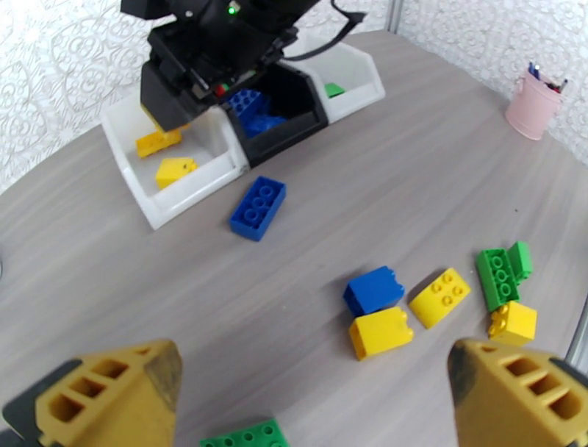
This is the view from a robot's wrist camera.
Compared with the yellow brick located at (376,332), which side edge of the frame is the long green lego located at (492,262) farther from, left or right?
left
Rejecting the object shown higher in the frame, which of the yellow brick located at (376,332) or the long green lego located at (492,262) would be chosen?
the yellow brick
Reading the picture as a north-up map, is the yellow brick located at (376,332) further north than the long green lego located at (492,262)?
no
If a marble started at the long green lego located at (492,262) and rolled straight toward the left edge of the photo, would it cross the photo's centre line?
yes
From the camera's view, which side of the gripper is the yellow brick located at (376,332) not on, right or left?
left
